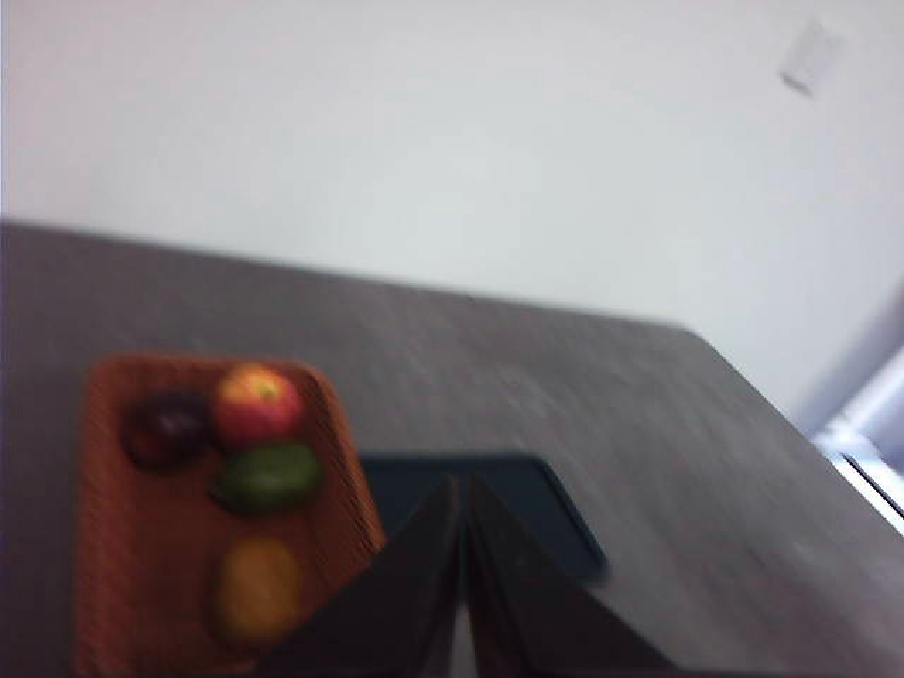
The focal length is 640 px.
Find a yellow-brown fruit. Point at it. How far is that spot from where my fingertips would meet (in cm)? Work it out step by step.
Where the fingertips would meet: at (467, 493), depth ~ 12.3 cm
Yellow-brown fruit: at (257, 591), depth ~ 41.1 cm
Ahead = object depth - fingertip depth = 41.1 - 12.3 = 28.8 cm
Right of the fingertips ~ -13.2 cm
Down from the fingertips ~ 13.1 cm
Distance = sqrt(ahead**2 + right**2 + down**2) = sqrt(28.8**2 + (-13.2)**2 + 13.1**2) = 34.3 cm
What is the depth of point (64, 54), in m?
0.619
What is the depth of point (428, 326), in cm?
88.0
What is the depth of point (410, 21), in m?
0.719
